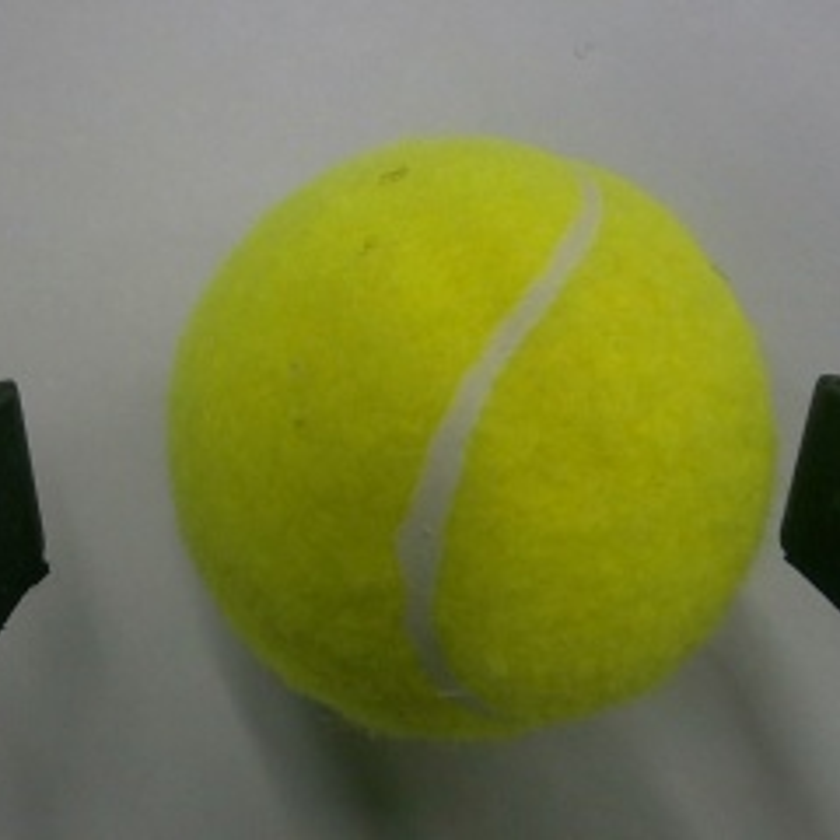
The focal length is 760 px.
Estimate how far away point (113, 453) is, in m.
0.13
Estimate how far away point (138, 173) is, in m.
0.14
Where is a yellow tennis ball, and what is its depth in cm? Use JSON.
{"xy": [474, 421], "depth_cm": 5.9}
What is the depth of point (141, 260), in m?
0.14
